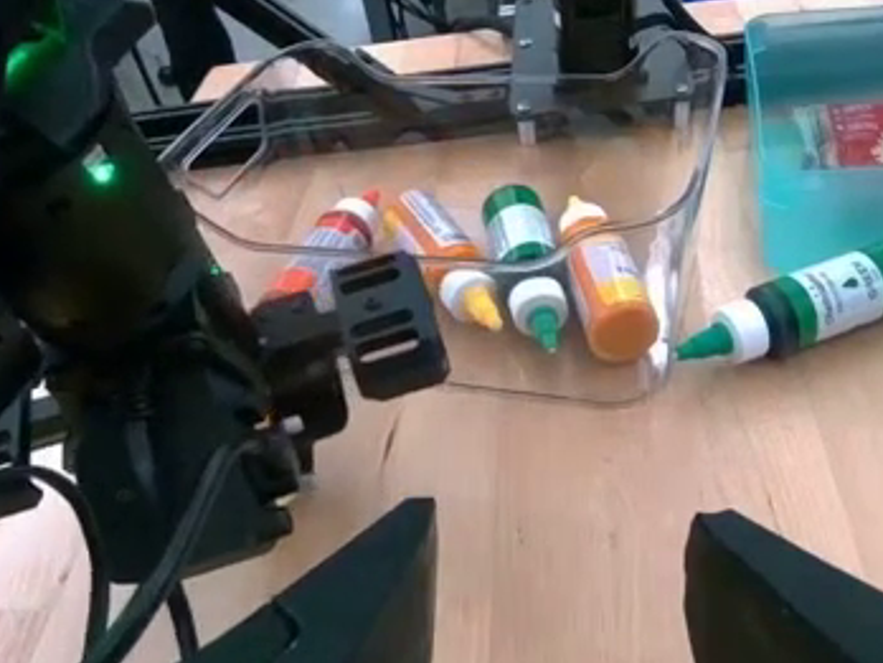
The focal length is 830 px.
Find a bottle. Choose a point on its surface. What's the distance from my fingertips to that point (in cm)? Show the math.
Where the fingertips would meet: at (572, 535), depth ≈ 10.9 cm
Bottle: at (858, 288), depth ≈ 37.3 cm
Ahead = object depth − fingertip depth = 37.3 − 10.9 = 26.4 cm
Right of the fingertips ≈ 15.6 cm
Down from the fingertips ≈ -6.7 cm
Total distance = √(ahead² + right² + down²) = √(26.4² + 15.6² + (-6.7)²) = 31.4 cm
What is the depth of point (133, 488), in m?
0.237
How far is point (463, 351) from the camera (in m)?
0.426
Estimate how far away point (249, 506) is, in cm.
23.6
